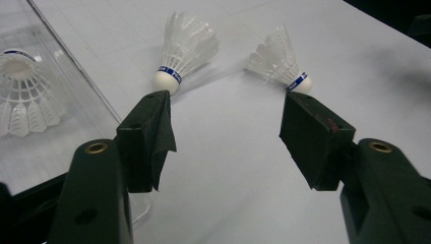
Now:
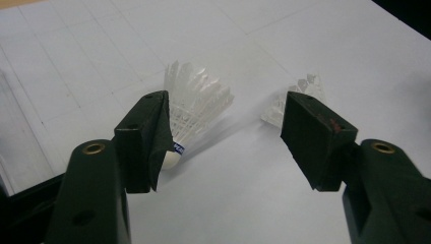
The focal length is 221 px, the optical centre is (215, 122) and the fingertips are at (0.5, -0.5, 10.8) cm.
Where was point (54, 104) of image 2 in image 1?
[76, 54]
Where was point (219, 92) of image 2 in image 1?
[207, 32]
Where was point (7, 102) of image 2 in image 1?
[41, 51]
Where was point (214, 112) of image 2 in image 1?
[204, 52]
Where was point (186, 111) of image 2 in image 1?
[182, 47]
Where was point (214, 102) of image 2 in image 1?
[204, 41]
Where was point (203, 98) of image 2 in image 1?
[195, 37]
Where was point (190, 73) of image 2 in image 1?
[185, 18]
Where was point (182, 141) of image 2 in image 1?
[180, 71]
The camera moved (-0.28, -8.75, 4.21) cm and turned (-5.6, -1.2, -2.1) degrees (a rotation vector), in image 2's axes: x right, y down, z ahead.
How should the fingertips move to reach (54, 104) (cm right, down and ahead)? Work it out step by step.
Match in image 1: (76, 54)
Lens distortion: small
Without the rotation = (76, 54) rotated by (5.6, 1.2, 2.1) degrees = (80, 25)
Disparity in y = 25 - 104 = -79 px
Pixels from centre = 25 - 122 = -97 px
Depth = (focal length × move down - pixels from centre × move ahead) / disparity = (221 × (-8.75) - (-97) × 4.21) / (-79) = (-1933.75 - (-408.37)) / (-79) = -1525.38 / (-79) = 19.3 cm
Right of the camera ≈ -14.3 cm
Down from the camera ≈ -1.6 cm
Offset = (right, down, depth) - fingertips = (-14.3, -1.6, 19.3) - (0.5, -0.5, 10.8) = (-14.8, -1.1, 8.5) cm
Between the fingers? no
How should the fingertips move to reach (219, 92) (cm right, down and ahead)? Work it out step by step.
Match in image 1: (207, 32)
Lens distortion: small
Without the rotation = (207, 32) rotated by (5.6, 1.2, 2.1) degrees = (215, 6)
Disparity in y = 6 - 92 = -86 px
Pixels from centre = 6 - 122 = -116 px
Depth = (focal length × move down - pixels from centre × move ahead) / disparity = (221 × (-8.75) - (-116) × 4.21) / (-86) = (-1933.75 - (-488.36)) / (-86) = -1445.39 / (-86) = 16.8 cm
Right of the camera = (x - centre x) × depth / focal length = (219 - 215) × 16.8 / 221 = 0.3 cm
Down from the camera = (y - centre y) × depth / focal length = (92 - 122) × 16.8 / 221 = -2.3 cm
Offset = (right, down, depth) - fingertips = (0.3, -2.3, 16.8) - (0.5, -0.5, 10.8) = (-0.2, -1.8, 6.0) cm
Between the fingers? no
